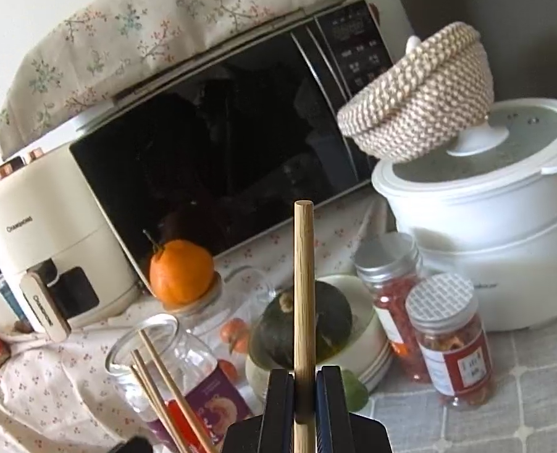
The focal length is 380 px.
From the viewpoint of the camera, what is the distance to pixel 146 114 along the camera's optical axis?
0.572 m

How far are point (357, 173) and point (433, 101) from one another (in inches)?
10.66

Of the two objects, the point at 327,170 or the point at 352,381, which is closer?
the point at 352,381

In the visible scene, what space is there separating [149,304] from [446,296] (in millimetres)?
495

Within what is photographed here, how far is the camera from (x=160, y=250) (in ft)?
1.727

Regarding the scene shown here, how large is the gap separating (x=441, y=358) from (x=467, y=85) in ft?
0.809

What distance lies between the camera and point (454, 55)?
0.376 meters

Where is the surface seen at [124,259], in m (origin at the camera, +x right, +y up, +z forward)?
(-0.263, -0.053, 0.741)

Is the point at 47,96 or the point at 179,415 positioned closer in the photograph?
the point at 179,415

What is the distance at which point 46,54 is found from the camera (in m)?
0.509

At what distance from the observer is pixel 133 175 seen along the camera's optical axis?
0.597 metres

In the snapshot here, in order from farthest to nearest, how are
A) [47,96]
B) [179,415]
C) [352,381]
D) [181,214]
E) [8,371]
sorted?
[8,371], [181,214], [47,96], [352,381], [179,415]

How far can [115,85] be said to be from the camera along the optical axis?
1.735ft

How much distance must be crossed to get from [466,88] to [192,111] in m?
0.352

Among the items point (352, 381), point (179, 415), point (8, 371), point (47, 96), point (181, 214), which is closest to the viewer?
point (179, 415)

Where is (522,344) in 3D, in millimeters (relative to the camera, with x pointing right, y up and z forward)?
(246, -117, 398)

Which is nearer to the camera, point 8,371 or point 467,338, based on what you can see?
point 467,338

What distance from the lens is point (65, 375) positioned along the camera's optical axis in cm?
66.9

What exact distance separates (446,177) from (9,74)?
2.953 ft

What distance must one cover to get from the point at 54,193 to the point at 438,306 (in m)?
0.588

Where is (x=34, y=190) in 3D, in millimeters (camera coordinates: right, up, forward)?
(-385, 61, 638)

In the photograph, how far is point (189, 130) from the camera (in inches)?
23.25

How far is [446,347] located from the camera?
34.4 cm
